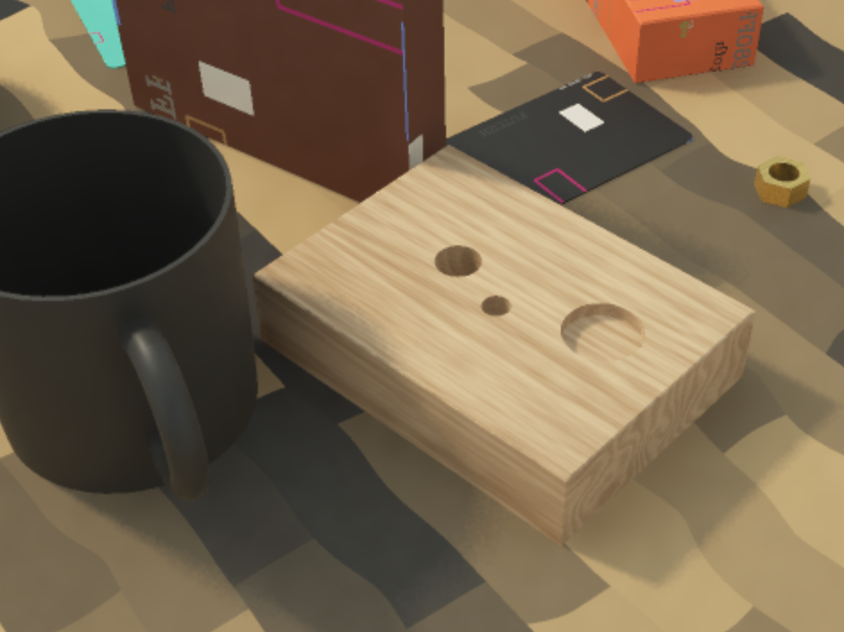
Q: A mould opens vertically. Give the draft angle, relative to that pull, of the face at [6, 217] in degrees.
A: 1 degree
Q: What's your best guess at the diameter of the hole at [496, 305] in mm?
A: 9mm
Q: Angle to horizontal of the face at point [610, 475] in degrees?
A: 90 degrees
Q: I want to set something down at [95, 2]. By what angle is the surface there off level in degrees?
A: 0 degrees
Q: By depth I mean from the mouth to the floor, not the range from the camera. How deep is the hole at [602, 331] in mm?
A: 5mm
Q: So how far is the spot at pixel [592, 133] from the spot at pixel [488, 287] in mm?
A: 122mm
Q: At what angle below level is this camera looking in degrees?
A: 43 degrees
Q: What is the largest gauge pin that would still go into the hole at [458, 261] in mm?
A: 14mm
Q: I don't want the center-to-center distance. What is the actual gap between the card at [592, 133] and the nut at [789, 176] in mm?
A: 32mm
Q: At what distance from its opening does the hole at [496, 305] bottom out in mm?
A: 6mm
